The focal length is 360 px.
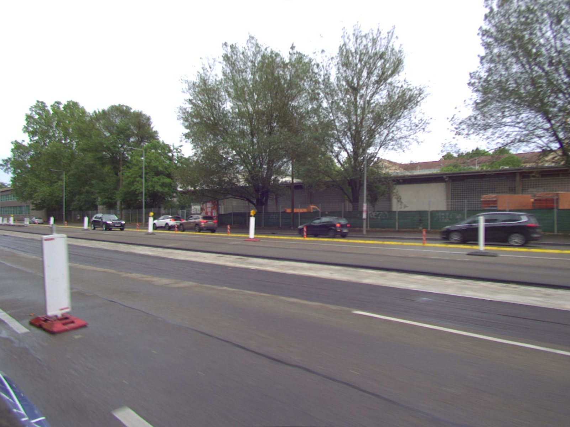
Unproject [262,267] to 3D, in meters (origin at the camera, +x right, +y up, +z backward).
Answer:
(-0.70, -1.62, -11.04)

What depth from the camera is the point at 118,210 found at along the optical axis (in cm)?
6363

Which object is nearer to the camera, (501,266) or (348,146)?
(501,266)

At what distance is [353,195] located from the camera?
3088 cm

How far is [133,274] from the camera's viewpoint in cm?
1032

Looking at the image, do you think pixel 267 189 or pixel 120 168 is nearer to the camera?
pixel 267 189

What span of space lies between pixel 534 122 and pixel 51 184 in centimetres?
8431

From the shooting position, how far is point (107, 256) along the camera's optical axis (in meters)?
15.8

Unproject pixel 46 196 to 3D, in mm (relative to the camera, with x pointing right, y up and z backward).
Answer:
(-48363, 3278, -73029)

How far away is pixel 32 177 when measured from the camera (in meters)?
80.6

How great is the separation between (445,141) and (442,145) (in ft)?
1.84

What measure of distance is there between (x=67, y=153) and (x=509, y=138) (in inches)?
3366

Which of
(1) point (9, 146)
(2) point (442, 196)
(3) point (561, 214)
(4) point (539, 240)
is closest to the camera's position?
(4) point (539, 240)

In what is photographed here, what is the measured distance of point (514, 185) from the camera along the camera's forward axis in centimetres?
3154

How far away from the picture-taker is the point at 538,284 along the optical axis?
714 cm

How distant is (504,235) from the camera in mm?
17156

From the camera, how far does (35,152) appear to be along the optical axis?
7637 cm

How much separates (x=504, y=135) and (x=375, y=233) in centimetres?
1111

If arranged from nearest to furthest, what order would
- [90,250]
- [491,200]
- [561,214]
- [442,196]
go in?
[90,250]
[561,214]
[491,200]
[442,196]

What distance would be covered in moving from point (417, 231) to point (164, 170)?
1481 inches

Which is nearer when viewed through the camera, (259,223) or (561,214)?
(561,214)

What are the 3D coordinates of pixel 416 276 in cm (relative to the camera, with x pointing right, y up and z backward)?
(324, -151, -867)

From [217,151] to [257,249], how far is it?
62.9 ft
